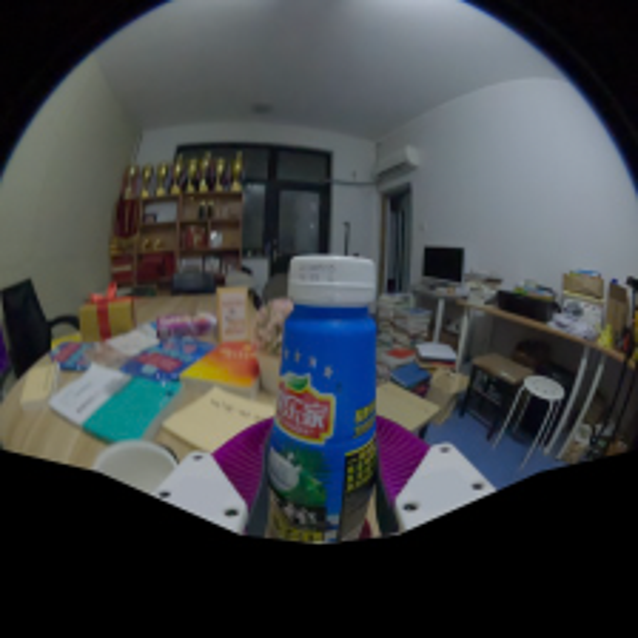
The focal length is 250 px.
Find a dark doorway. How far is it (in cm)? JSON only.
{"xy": [300, 215], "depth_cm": 330.2}
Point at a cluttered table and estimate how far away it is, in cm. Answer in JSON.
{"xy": [158, 400], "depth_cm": 31.0}
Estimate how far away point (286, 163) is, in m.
3.045
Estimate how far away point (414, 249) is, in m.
2.860
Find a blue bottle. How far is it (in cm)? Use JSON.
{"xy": [328, 385], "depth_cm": 8.5}
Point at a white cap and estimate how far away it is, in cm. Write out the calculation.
Location: (331, 280)
Endpoints: (289, 280), (374, 280)
Apparent span = 374 - 289 = 85 px
Real span ≈ 3.2 cm
Depth = focal length · real span / apparent span = 250 · 3.2 / 85 = 9.4 cm
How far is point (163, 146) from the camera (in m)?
2.289
